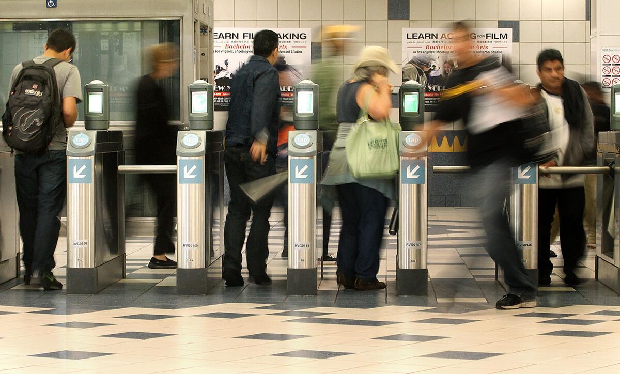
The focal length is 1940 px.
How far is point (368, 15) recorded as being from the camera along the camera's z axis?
81.3 feet

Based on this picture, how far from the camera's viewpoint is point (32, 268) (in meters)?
12.6

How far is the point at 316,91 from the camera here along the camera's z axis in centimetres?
1204

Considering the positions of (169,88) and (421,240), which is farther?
(169,88)

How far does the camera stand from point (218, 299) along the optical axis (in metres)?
11.8

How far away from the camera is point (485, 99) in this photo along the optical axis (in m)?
10.6

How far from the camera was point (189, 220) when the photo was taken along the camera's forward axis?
39.5ft

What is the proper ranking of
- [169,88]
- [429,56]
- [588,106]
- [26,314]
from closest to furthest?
[26,314] → [588,106] → [169,88] → [429,56]

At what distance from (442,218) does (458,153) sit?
8.21ft

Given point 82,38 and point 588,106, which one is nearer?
point 588,106

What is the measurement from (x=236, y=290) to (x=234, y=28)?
41.5 feet

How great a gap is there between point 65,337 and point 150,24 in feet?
32.6

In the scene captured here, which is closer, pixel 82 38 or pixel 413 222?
pixel 413 222

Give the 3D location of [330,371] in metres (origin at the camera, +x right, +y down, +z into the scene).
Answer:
(0.09, 0.75, 7.91)

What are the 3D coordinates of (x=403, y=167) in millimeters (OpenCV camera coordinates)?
(570, -122, 11836)

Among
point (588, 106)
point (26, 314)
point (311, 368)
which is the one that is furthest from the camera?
point (588, 106)

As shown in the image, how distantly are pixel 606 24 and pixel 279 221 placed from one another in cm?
455

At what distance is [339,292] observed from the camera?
480 inches

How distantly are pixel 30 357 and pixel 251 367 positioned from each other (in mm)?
1090

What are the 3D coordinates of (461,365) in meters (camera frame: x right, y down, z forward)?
(0.63, 0.75, 8.09)

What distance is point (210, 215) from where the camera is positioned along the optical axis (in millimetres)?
12391

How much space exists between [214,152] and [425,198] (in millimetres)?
1470

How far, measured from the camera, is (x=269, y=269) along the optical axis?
46.9 ft
